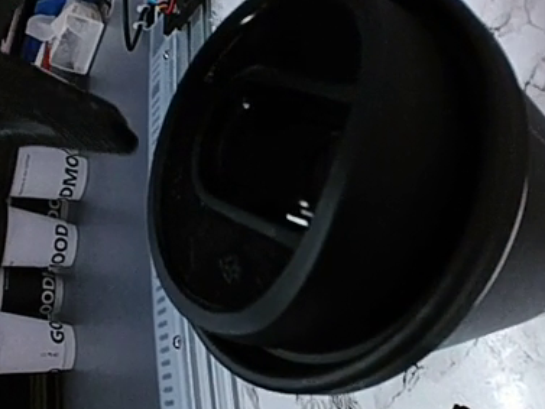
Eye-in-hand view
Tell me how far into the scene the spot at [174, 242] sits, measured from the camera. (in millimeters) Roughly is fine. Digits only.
101
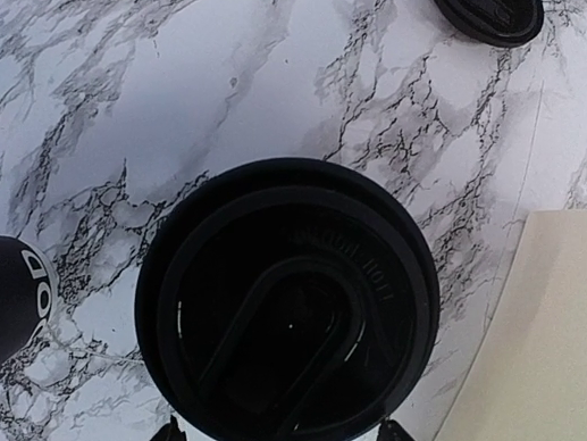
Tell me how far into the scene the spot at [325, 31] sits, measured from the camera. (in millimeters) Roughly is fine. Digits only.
217
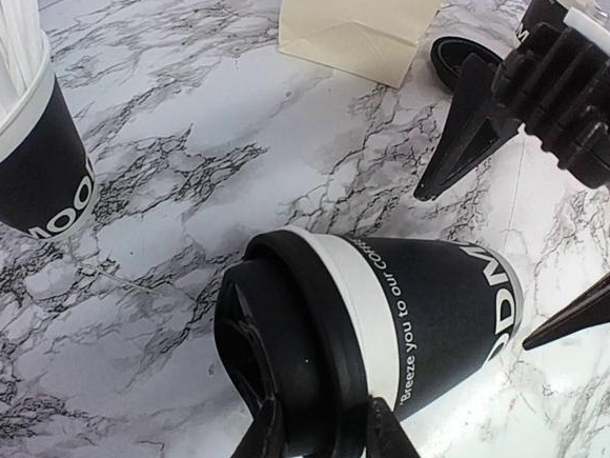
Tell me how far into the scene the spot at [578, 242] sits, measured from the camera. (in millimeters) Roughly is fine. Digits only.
247
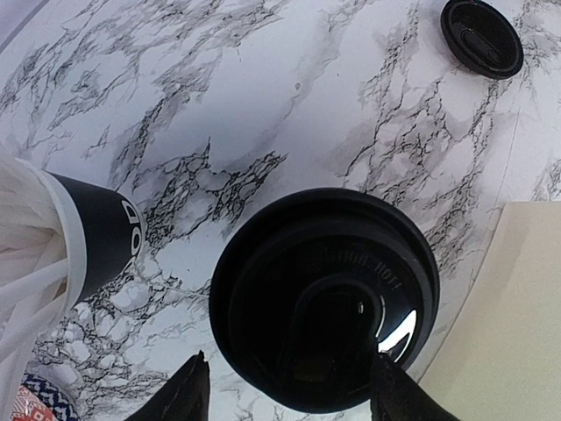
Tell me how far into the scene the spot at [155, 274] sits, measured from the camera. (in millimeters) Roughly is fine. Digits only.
212
